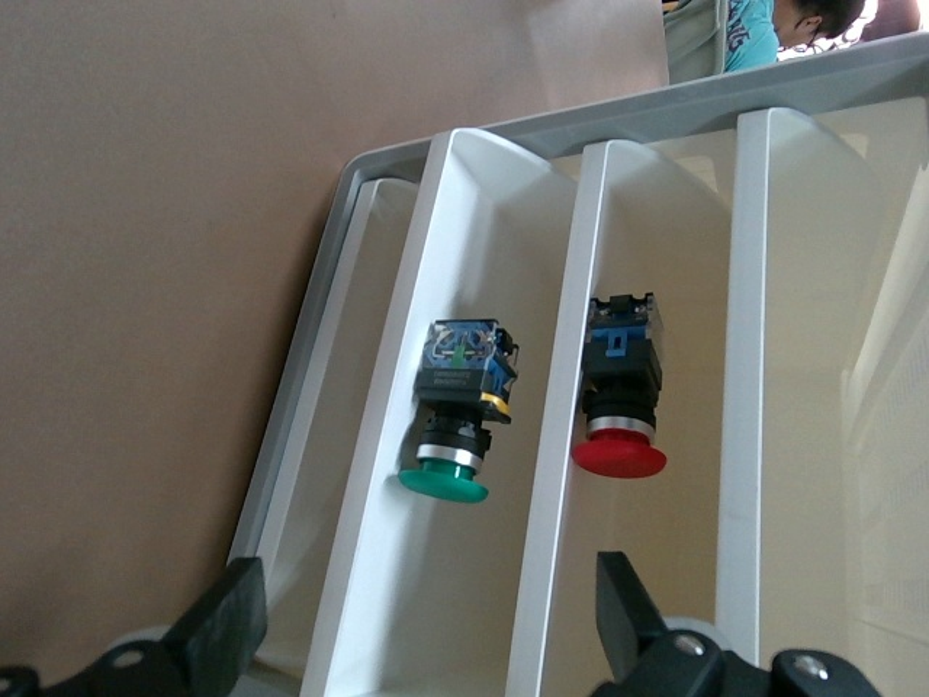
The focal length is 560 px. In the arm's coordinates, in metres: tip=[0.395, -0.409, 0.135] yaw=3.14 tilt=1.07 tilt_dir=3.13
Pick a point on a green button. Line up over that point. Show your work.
Green button: pixel (456, 407)
Going straight down, the gripper lands at: (145, 495)
Gap right in the picture ≈ 0.076 m
Gap up in the picture ≈ 0.031 m
Picture right, in the arm's axes = (cos(yaw), sin(yaw)) = (cos(3.14), sin(3.14)) = (-1.000, 0.002)
Picture up, in the arm's axes = (-sin(yaw), cos(yaw)) = (-0.002, -1.000)
Move = gap right × picture right + gap up × picture up = 0.076 × (-1.000, 0.002) + 0.031 × (-0.002, -1.000) = (-0.076, -0.031) m
New position = tip + move = (0.395, -0.409) + (-0.076, -0.031) = (0.319, -0.440) m
Length of the move = √((-0.076)² + (-0.031)²) = 0.082 m
Lined up to begin with (within 0.02 m)? 0.082 ≥ 0.02, so no
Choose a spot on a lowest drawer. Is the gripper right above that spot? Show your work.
Lowest drawer: pixel (421, 292)
Going straight down, the gripper lands at: (145, 495)
Gap right in the picture ≈ 0.080 m
Gap up in the picture ≈ 0.081 m
Picture right, in the arm's axes = (cos(yaw), sin(yaw)) = (cos(3.14), sin(3.14)) = (-1.000, 0.002)
Picture up, in the arm's axes = (-sin(yaw), cos(yaw)) = (-0.002, -1.000)
Move = gap right × picture right + gap up × picture up = 0.080 × (-1.000, 0.002) + 0.081 × (-0.002, -1.000) = (-0.080, -0.081) m
New position = tip + move = (0.395, -0.409) + (-0.080, -0.081) = (0.315, -0.490) m
Length of the move = √((-0.080)² + (-0.081)²) = 0.114 m
Lined up (within 0.02 m)? 0.114 ≥ 0.02, so no
